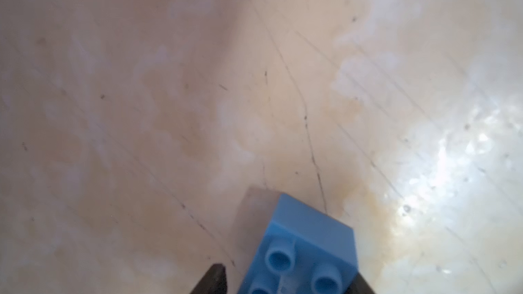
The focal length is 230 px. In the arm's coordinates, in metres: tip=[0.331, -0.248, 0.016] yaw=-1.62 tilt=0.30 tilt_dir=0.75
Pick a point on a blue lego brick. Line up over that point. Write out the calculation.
Blue lego brick: pixel (304, 265)
Where the gripper would land: (280, 276)
Error right in the picture ≈ 0.012 m
Error up in the picture ≈ 0.019 m
Picture right, in the arm's axes = (cos(yaw), sin(yaw)) = (cos(-1.62), sin(-1.62)) = (-0.049, -0.999)
Picture up, in the arm's axes = (-sin(yaw), cos(yaw)) = (0.999, -0.049)
Move = error right × picture right + error up × picture up = 0.012 × (-0.049, -0.999) + 0.019 × (0.999, -0.049) = (0.018, -0.013) m
Target = tip + move = (0.331, -0.248) + (0.018, -0.013) = (0.349, -0.261) m
Distance to move = √(0.018² + (-0.013)²) = 0.022 m
Already lined up (within 0.02 m)? 0.022 ≥ 0.02, so no
